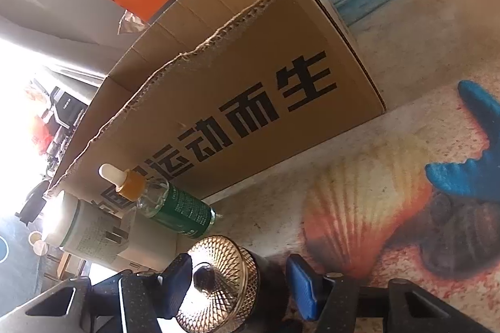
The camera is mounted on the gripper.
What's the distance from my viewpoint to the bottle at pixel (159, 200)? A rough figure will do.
The bottle at pixel (159, 200) lies at roughly 9 in from the camera.
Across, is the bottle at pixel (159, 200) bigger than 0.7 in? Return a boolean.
true
